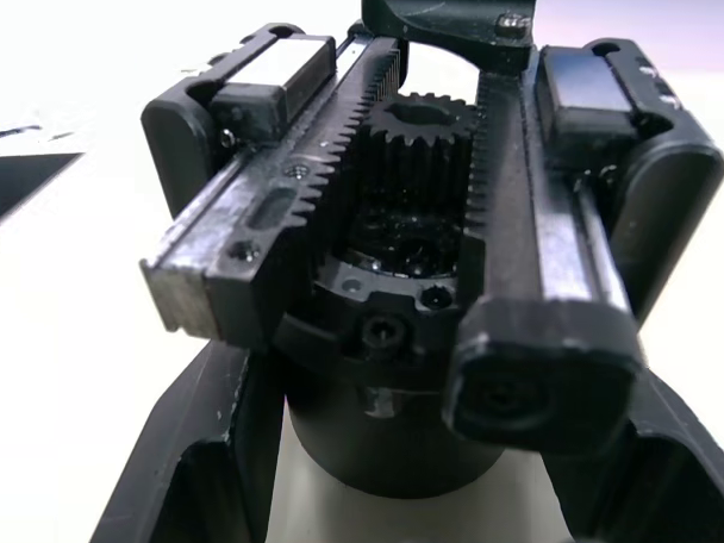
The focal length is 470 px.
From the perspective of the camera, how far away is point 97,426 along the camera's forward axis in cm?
10.2

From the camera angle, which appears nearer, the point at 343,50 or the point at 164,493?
the point at 164,493

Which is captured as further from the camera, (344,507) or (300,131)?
(344,507)

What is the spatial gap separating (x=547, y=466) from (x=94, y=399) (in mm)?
98

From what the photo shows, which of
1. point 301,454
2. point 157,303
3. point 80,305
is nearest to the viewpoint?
point 157,303

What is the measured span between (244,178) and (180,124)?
0.036 ft

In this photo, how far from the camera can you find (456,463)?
79mm

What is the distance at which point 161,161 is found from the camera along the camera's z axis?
6.2 centimetres

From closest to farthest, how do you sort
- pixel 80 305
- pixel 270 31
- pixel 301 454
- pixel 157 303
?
pixel 157 303, pixel 270 31, pixel 301 454, pixel 80 305

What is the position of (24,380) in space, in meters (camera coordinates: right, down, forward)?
(-0.082, 0.026, 0.113)

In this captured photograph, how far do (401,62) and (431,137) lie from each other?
1.9 centimetres

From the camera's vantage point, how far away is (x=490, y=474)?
3.56 inches

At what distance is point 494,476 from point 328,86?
0.250ft

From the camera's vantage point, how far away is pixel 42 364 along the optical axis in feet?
0.38

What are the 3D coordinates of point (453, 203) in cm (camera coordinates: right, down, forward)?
(1.3, -1.0, 6.7)

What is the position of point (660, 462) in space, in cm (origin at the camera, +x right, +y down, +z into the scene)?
(3.9, 2.5, 6.0)

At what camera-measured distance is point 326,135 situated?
2.41 inches

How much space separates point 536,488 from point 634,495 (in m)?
0.03

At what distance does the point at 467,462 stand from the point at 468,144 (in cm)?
5.3

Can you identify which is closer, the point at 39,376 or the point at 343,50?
the point at 343,50

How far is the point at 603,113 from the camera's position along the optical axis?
5.7cm

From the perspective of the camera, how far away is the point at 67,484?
92mm

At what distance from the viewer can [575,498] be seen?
7.0 cm
